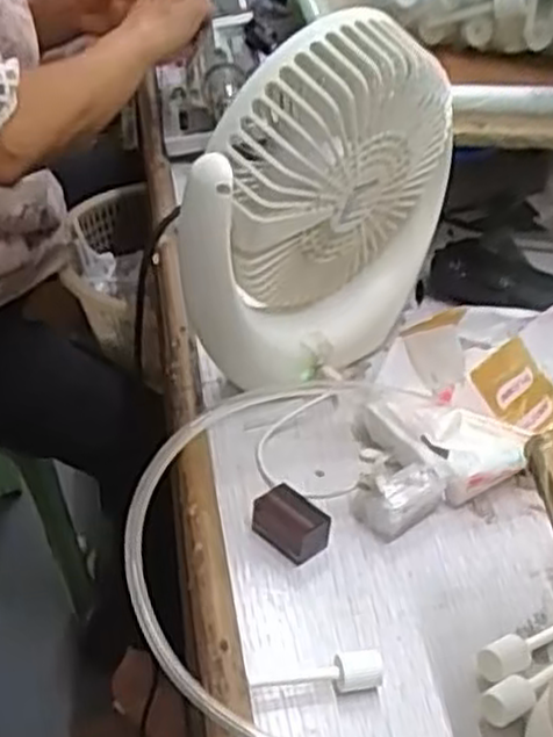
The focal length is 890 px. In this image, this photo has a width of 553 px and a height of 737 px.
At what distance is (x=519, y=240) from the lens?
777 millimetres

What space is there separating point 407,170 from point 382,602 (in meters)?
0.260

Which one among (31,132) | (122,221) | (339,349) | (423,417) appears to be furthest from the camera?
(122,221)

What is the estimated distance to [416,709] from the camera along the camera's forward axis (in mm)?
407

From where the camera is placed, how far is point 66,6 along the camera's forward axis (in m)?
0.978

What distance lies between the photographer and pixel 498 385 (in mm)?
553

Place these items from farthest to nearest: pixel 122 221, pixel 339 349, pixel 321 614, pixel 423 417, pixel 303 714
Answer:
pixel 122 221, pixel 339 349, pixel 423 417, pixel 321 614, pixel 303 714

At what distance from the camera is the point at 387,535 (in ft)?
1.634

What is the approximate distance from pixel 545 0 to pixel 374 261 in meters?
0.258

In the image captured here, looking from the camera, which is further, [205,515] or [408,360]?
[408,360]

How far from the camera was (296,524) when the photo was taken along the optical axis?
1.561 ft

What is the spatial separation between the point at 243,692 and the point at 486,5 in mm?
566

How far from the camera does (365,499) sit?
1.646 ft

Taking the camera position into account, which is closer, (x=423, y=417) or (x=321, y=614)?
(x=321, y=614)

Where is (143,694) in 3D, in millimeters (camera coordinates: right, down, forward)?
(-165, 405, 1059)

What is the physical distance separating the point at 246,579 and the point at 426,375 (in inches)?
7.12

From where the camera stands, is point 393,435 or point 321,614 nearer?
point 321,614

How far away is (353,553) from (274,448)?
3.85 inches

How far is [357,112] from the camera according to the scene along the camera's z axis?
0.494 m

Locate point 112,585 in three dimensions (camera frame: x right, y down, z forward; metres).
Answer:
(-0.244, 0.325, 1.296)

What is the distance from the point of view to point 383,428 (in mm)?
560

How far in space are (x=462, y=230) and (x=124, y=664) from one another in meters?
0.650

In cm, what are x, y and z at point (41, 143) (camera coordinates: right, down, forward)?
(-17.9, -16.6, 72.6)
